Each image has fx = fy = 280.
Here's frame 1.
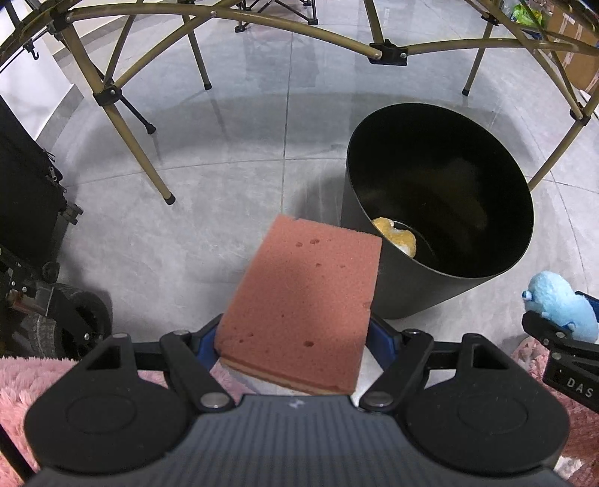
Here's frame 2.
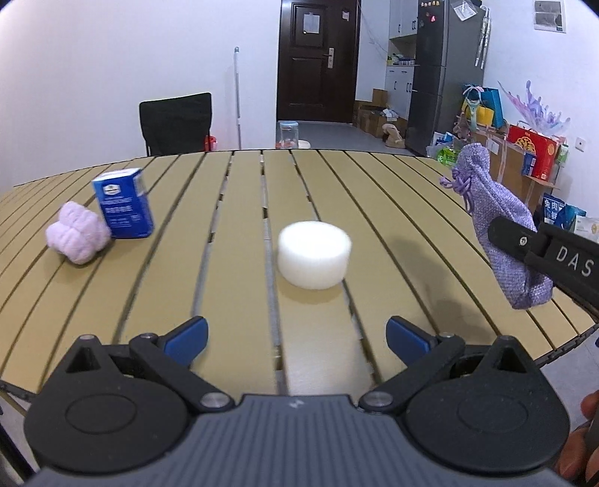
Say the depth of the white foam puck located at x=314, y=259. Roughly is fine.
21 centimetres
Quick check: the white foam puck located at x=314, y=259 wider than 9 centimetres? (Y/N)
N
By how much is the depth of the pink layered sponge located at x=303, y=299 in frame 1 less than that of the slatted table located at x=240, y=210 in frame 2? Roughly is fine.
20 centimetres
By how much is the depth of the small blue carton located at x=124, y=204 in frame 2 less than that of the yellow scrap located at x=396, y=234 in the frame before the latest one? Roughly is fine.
19 centimetres
